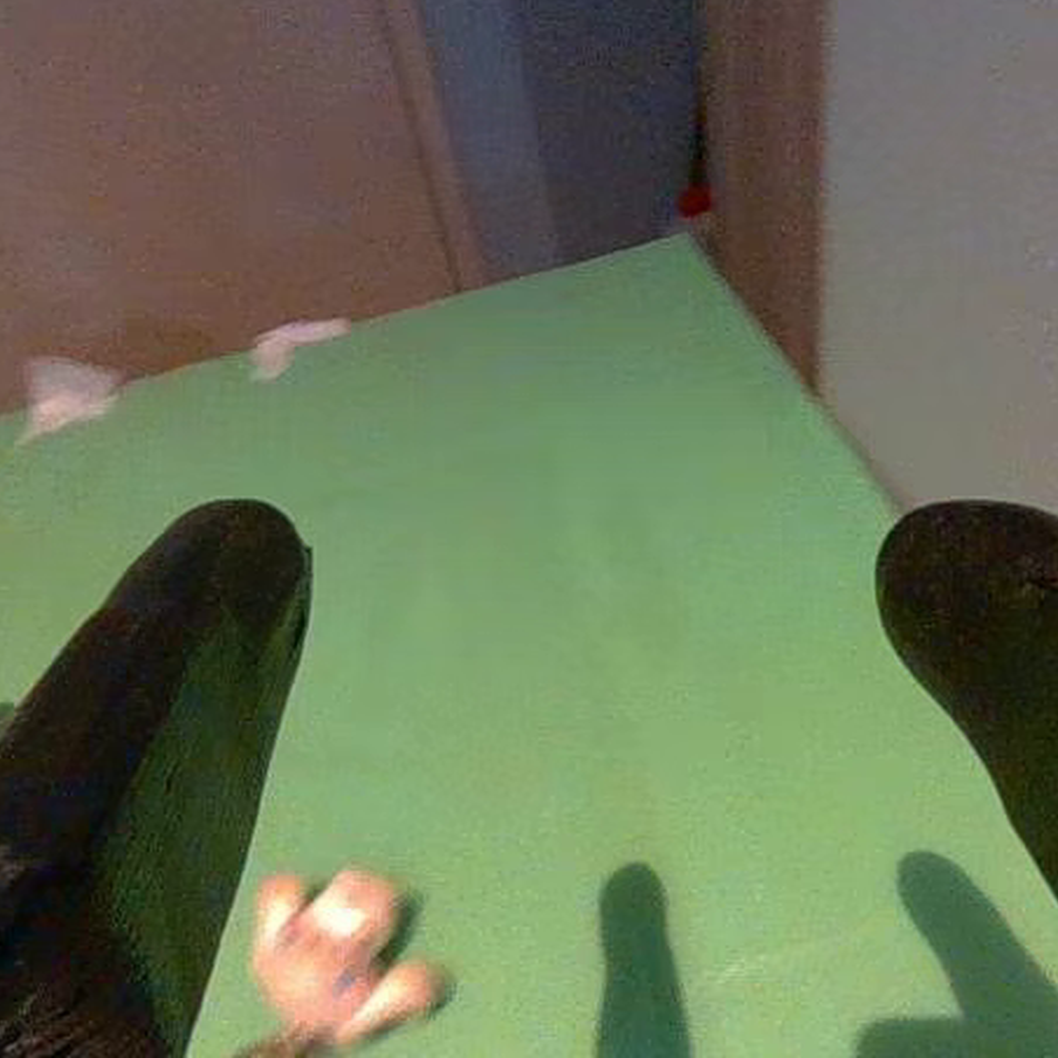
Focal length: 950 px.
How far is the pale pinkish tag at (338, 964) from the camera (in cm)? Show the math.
Physical span ~ 4.4 cm
Edge pixels: (251, 964), (434, 964)
Span in pixels = 434 - 251 = 183 px
Distance = focal length * physical span / span in pixels = 950 * 4.4 / 183 = 22.8 cm
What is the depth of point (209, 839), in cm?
7.4
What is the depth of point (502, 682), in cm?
28.1
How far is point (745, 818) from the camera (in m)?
0.234
